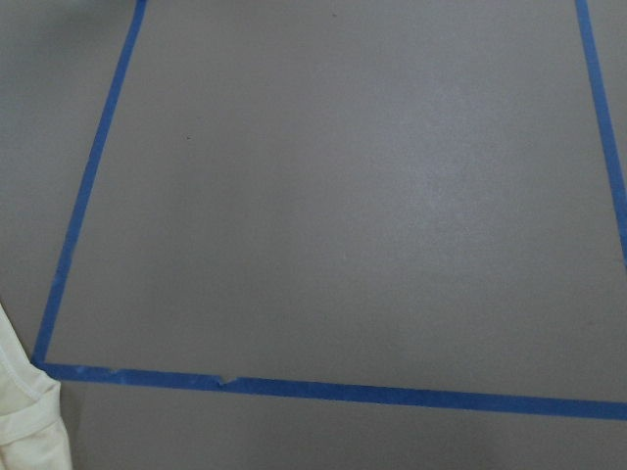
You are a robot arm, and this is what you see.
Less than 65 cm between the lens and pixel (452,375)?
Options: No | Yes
Yes
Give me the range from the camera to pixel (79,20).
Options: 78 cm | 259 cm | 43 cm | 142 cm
43 cm
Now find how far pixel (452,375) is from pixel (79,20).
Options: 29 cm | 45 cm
45 cm
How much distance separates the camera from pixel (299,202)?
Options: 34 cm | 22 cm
34 cm
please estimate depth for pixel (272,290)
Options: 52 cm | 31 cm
31 cm
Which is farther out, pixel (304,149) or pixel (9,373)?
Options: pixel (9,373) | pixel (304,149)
pixel (304,149)
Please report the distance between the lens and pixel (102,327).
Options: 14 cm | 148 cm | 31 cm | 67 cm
31 cm
